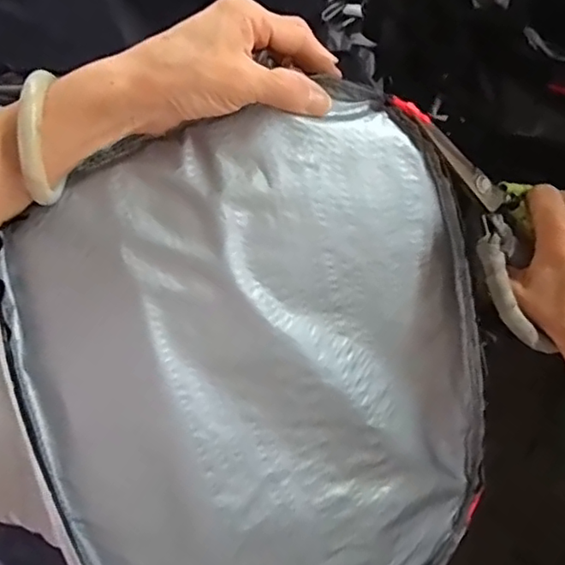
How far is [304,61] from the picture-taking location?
34.3 cm

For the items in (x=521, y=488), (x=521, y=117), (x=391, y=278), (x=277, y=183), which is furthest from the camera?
(x=521, y=488)

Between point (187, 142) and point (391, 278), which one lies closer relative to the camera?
point (187, 142)

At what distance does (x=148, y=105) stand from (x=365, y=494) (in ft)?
0.949

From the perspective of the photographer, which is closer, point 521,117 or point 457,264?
point 457,264

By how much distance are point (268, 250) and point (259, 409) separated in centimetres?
10.2

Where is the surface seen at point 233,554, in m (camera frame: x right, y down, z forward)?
(-0.029, 0.164, 0.380)

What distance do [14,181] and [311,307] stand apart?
182mm

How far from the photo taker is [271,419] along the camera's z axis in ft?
1.257

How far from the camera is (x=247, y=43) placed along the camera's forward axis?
0.319 meters

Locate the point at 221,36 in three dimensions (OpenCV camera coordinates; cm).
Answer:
(-3.2, -13.0, 30.7)

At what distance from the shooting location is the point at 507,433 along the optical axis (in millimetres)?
1340

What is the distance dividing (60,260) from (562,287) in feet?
0.967

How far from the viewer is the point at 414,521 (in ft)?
1.464

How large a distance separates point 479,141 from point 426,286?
240 mm

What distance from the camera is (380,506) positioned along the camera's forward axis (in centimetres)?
42.4

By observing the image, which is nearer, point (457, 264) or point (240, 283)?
point (240, 283)

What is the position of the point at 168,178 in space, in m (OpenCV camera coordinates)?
(-0.065, -0.061, 0.342)

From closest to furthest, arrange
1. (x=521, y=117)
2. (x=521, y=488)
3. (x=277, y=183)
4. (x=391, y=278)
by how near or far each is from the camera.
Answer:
(x=277, y=183) → (x=391, y=278) → (x=521, y=117) → (x=521, y=488)

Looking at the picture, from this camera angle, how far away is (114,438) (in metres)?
0.362

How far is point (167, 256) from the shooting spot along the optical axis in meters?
0.338

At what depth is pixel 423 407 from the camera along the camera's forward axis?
1.407ft

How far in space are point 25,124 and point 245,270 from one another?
138 mm
